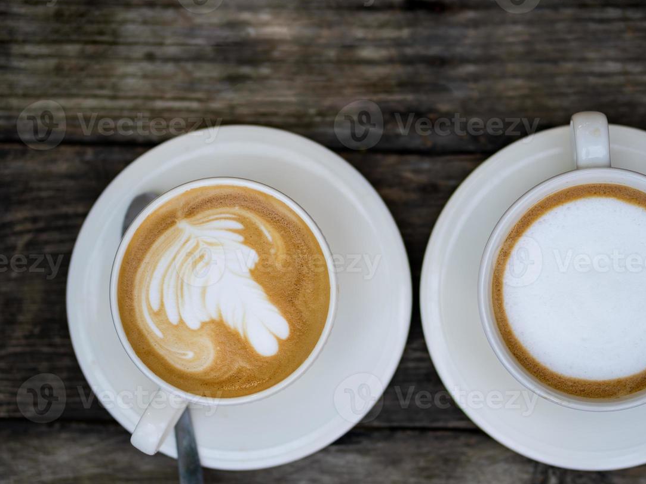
Q1. depth of the metal spoon at (183, 422)
Options: 10.6 centimetres | 18.9 centimetres | 33.8 centimetres | 60.5 centimetres
A1. 33.8 centimetres

Q2. distance the white saucer at (550, 418) and the white ceramic cup at (583, 175)
Options: 23.2 centimetres | 48.9 centimetres | 11.0 centimetres | 103.0 centimetres
A2. 11.0 centimetres

Q3. what is distance of the white saucer at (550, 418) to the camera
Options: 13.2 centimetres | 21.2 centimetres | 33.8 centimetres
A3. 33.8 centimetres

